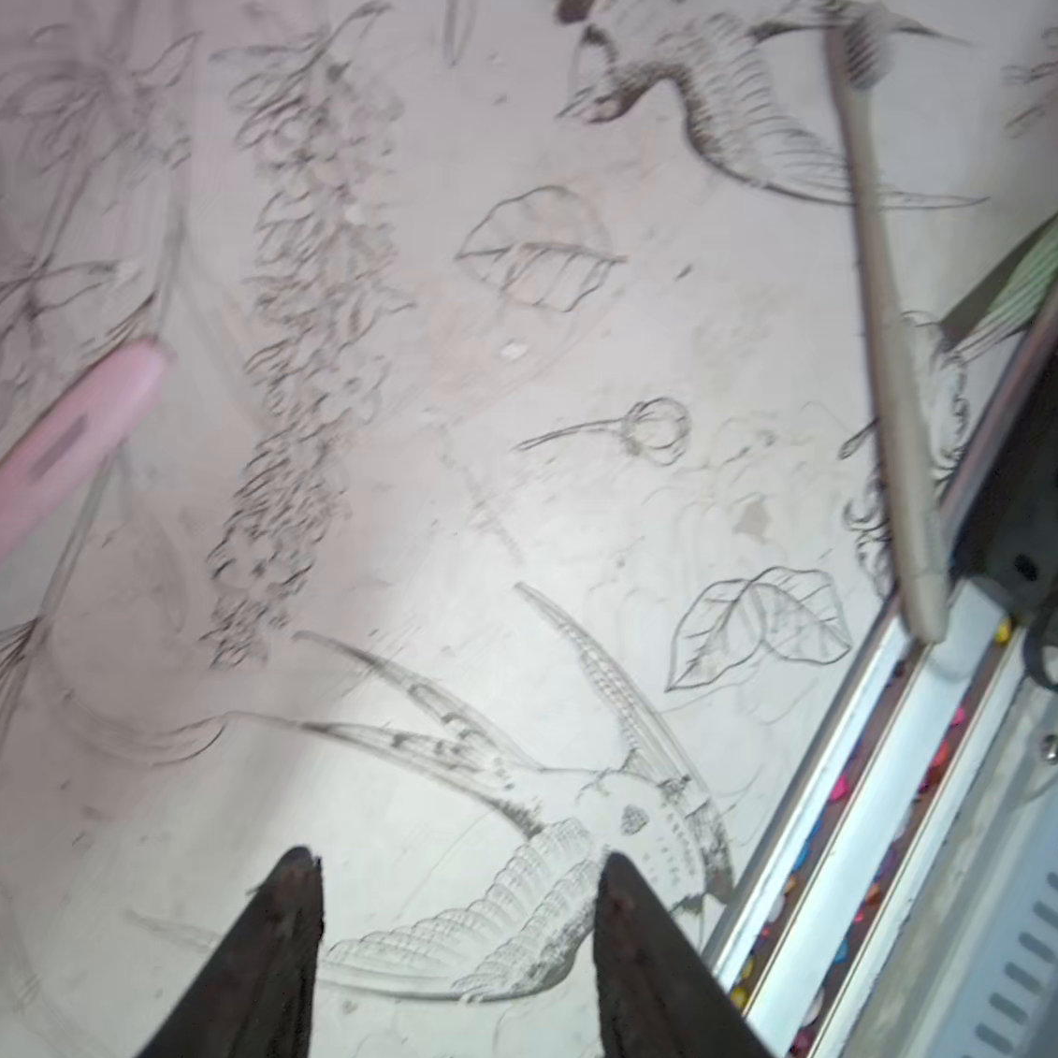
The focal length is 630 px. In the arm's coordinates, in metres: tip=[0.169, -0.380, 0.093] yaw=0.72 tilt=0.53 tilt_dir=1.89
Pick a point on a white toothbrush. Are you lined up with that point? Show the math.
White toothbrush: pixel (862, 31)
Where the gripper would land: (396, 731)
Error right in the image ≈ 0.152 m
Error up in the image ≈ 0.203 m
Image right, in the arm's axes = (cos(yaw), sin(yaw)) = (cos(0.72), sin(0.72)) = (0.752, 0.659)
Image up, in the arm's axes = (-sin(yaw), cos(yaw)) = (-0.659, 0.752)
Move = error right × image right + error up × image up = 0.152 × (0.752, 0.659) + 0.203 × (-0.659, 0.752) = (-0.019, 0.253) m
Target = tip + move = (0.169, -0.380) + (-0.019, 0.253) = (0.150, -0.127) m
Length of the move = √((-0.019)² + 0.253²) = 0.254 m
Lined up (within 0.02 m)? 0.254 ≥ 0.02, so no
